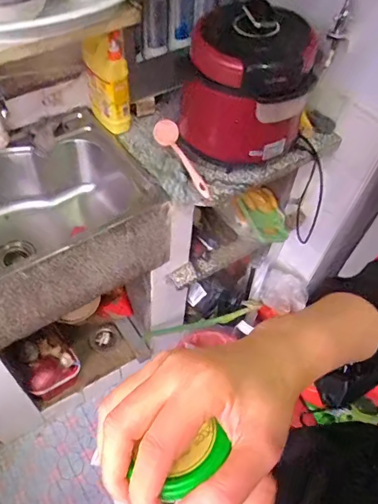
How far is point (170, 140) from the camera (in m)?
0.956
